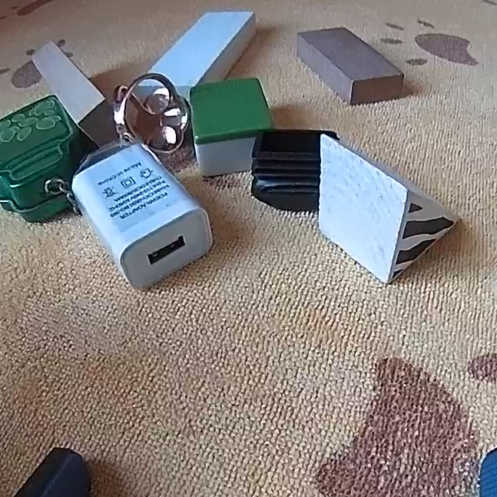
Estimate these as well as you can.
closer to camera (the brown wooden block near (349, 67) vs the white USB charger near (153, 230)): the white USB charger
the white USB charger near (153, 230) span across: 3 centimetres
